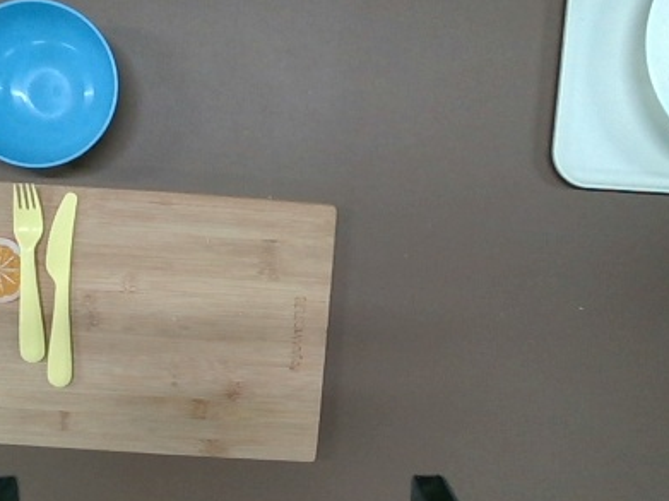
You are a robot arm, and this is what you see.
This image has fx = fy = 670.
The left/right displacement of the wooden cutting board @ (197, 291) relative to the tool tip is 1.8 inches to the left.
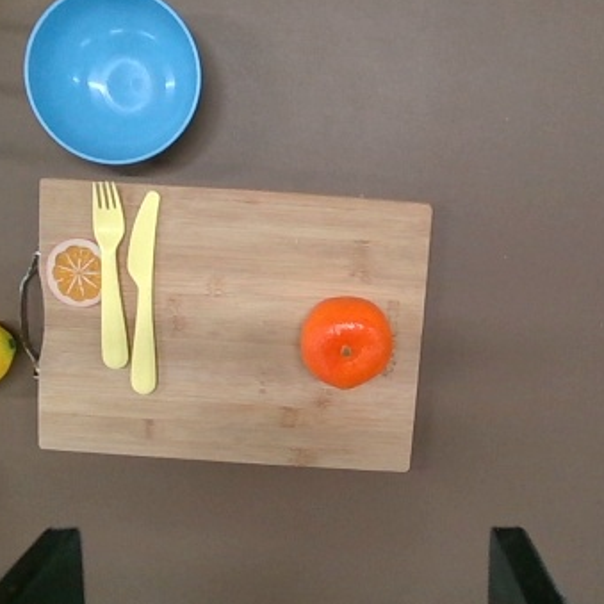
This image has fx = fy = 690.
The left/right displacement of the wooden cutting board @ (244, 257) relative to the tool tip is 2.5 inches to the left.
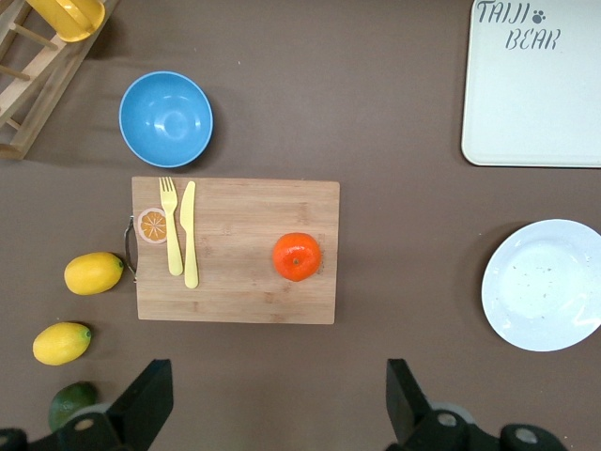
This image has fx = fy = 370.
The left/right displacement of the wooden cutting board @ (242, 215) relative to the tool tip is 3.4 inches to the left.
